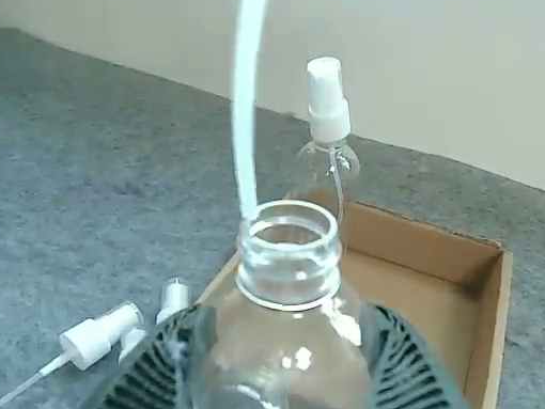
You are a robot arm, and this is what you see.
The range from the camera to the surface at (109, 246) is 349 mm.
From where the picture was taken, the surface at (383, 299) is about 314 mm away.
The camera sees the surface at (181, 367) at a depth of 97 mm.
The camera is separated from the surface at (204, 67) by 564 mm.
